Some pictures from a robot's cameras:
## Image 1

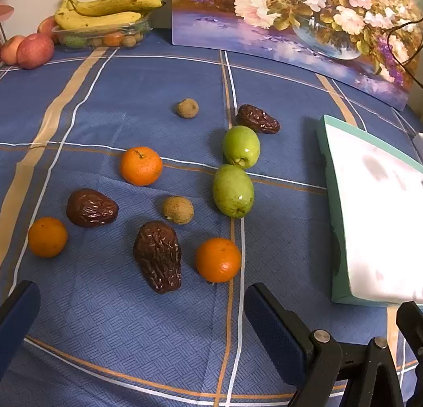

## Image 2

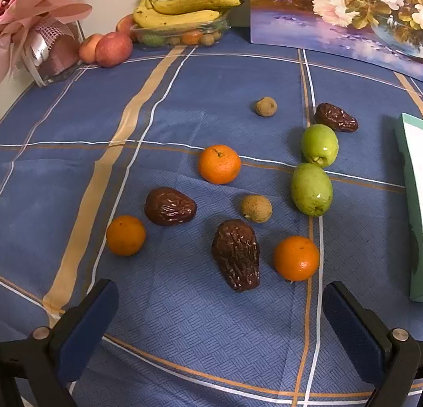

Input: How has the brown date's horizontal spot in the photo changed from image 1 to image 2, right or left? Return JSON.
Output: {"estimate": "right"}
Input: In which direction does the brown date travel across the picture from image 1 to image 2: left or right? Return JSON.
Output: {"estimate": "right"}
